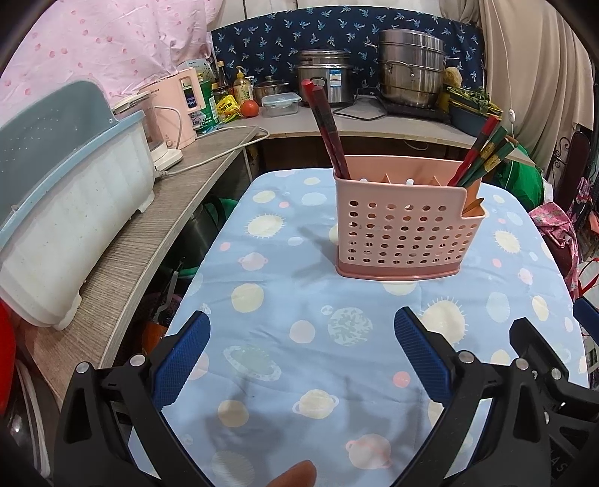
Operator: Tell me how far into the scene the spot at pixel x=360, y=64 sits, measured from the camera. Use meters. No need to be exact.
Robot: I'd estimate 0.88 metres.
Operator: Is it more than 1 metre from the camera to the spot at pixel x=338, y=76?
Robot: no
Operator: Under 0.6 metres from the camera, the spot at pixel x=228, y=344?
Robot: yes
Operator: Work out how far the spot at pixel x=311, y=358 is from the camera's viewpoint. Use meters. No need to be exact.
Robot: It's 0.23 metres away.
Operator: Depth reading at the spot at pixel x=184, y=147, in meters? No need to be exact.
Robot: I'd estimate 0.60 metres.
